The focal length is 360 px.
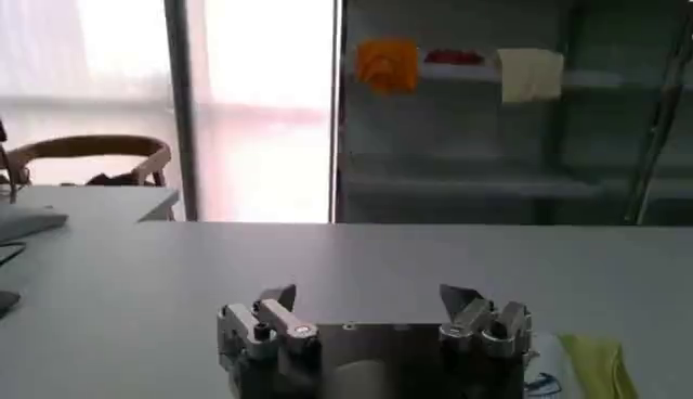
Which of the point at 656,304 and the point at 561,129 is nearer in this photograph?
the point at 656,304

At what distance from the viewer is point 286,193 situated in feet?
5.847

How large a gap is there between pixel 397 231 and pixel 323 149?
1160 mm

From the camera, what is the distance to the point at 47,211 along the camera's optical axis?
21.87 inches

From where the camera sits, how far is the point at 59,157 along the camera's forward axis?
61.14 inches

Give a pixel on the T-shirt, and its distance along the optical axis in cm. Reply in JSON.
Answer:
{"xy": [585, 363], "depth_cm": 31.9}

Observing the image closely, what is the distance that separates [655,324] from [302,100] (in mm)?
1497

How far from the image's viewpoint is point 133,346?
0.319 meters

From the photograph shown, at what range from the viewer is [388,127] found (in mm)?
1482

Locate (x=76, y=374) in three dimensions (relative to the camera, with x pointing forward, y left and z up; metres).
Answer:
(0.287, 0.220, -0.138)

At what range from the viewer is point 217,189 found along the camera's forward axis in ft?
5.824

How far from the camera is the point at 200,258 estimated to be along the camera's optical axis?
1.586 feet

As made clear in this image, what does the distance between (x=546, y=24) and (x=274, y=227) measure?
1448mm

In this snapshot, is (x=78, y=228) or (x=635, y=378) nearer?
(x=635, y=378)

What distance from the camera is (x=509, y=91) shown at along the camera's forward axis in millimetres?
1100

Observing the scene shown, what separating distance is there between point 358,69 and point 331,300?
0.827 metres

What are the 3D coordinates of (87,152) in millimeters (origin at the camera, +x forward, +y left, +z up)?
(1592, 1171, 232)

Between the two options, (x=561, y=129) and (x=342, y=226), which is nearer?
(x=342, y=226)
